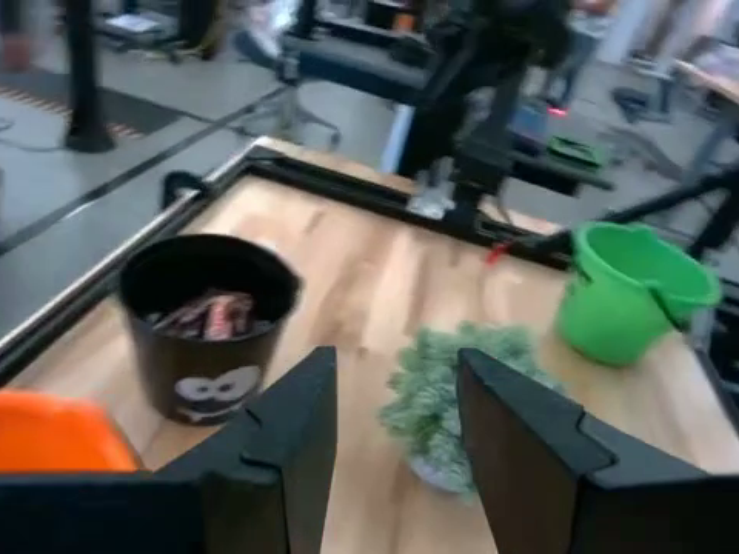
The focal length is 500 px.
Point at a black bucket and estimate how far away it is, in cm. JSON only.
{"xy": [200, 374], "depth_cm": 37.8}
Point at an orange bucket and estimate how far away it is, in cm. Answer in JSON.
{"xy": [2, 431], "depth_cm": 26.4}
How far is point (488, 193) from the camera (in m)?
0.768
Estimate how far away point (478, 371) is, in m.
0.092
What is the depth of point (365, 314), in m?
0.603
